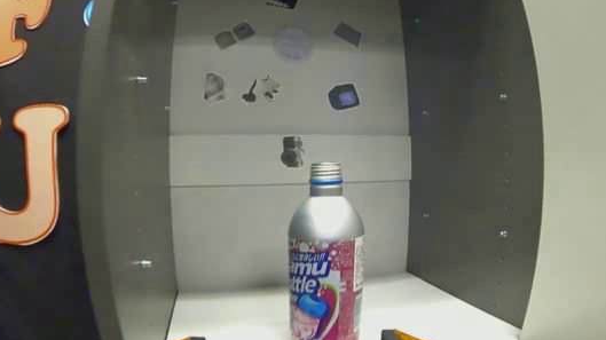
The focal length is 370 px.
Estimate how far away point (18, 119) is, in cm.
57.8
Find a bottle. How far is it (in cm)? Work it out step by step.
Location: (325, 226)
Opposite edges: (289, 265), (362, 265)
Span in the image = 362 - 289 = 73 px
Physical span: about 5.9 cm
Distance from the camera = focal length * physical span / span in the image = 370 * 5.9 / 73 = 29.9 cm
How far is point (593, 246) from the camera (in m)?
0.211
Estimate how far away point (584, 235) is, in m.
0.224
